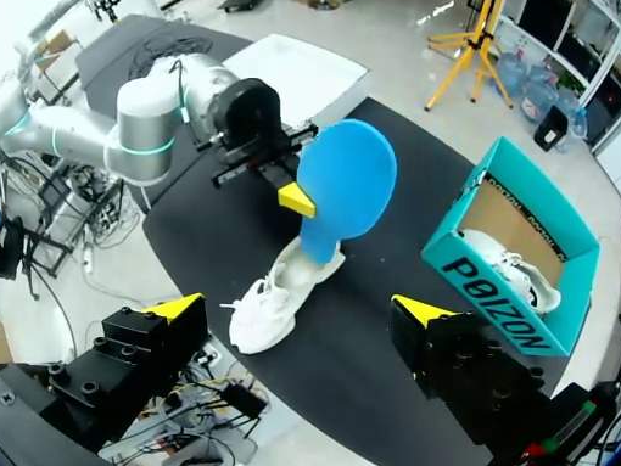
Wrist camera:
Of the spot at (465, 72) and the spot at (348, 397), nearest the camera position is the spot at (348, 397).
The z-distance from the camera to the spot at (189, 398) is 939 millimetres.
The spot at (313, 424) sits 421 millimetres from the camera.
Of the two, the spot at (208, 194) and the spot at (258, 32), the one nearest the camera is the spot at (208, 194).
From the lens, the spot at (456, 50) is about 1785 millimetres away.
